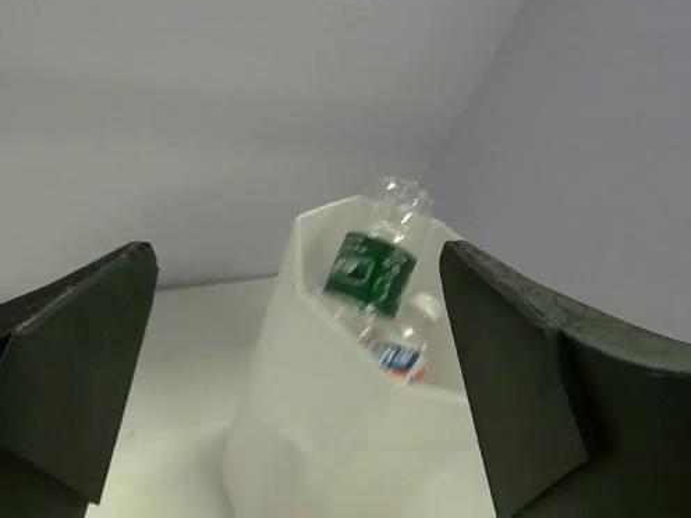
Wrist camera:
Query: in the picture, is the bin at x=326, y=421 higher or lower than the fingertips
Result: Lower
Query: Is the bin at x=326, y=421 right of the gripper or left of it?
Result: Right
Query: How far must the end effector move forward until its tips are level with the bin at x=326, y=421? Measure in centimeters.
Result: Roughly 2.8 cm
